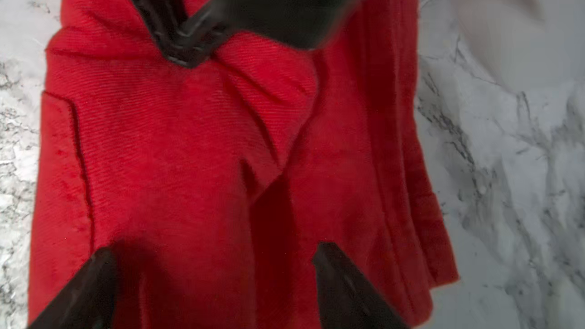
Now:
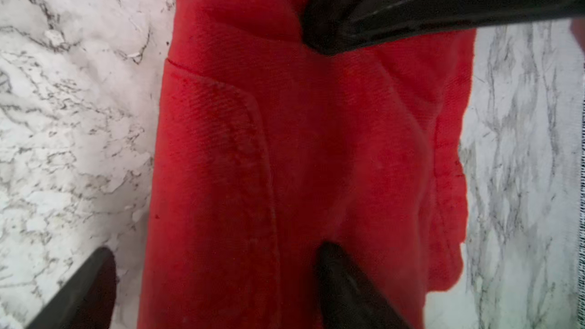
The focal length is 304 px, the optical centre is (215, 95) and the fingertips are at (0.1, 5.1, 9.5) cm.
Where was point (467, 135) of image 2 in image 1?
[483, 152]
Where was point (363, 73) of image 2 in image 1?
[200, 81]
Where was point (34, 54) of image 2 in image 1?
out of view
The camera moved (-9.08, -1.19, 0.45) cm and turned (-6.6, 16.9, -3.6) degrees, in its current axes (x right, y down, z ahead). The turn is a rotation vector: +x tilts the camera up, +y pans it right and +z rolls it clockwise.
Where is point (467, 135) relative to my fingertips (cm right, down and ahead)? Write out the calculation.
Match in image 1: (483, 152)
Lens distortion: small
Without the rotation = (483, 152) rotated by (6.6, -16.9, 3.6) degrees = (349, 121)
Disparity in x = 349 - 467 = -118 px
Pixels from centre = 349 - 215 = 134 px
Depth = (focal length * move right - pixels from centre * move ahead) / disparity = (304 * (-9.08) - 134 * 0.45) / (-118) = (-2760.32 - 60.3) / (-118) = -2820.62 / (-118) = 23.9 cm
Right of the camera = (x - centre x) * depth / focal length = (467 - 215) * 23.9 / 304 = 19.8 cm
Down from the camera = (y - centre y) * depth / focal length = (135 - 95) * 23.9 / 304 = 3.1 cm
From the fingertips = (right, down, depth) - fingertips = (19.8, 3.1, 23.9) - (0.1, 5.1, 9.5) = (19.7, -2.0, 14.4) cm
Would the fingertips close on that exact spot? no
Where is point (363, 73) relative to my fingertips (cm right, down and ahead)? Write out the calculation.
Match in image 1: (200, 81)
Lens distortion: small
Without the rotation = (200, 81) rotated by (6.6, -16.9, 3.6) degrees = (107, 39)
Disparity in x = 107 - 363 = -256 px
Pixels from centre = 107 - 215 = -108 px
Depth = (focal length * move right - pixels from centre * move ahead) / disparity = (304 * (-9.08) - (-108) * 0.45) / (-256) = (-2760.32 - (-48.6)) / (-256) = -2711.72 / (-256) = 10.6 cm
Right of the camera = (x - centre x) * depth / focal length = (363 - 215) * 10.6 / 304 = 5.2 cm
Down from the camera = (y - centre y) * depth / focal length = (73 - 95) * 10.6 / 304 = -0.8 cm
From the fingertips = (right, down, depth) - fingertips = (5.2, -0.8, 10.6) - (0.1, 5.1, 9.5) = (5.1, -5.9, 1.1) cm
Would the fingertips close on that exact spot? no
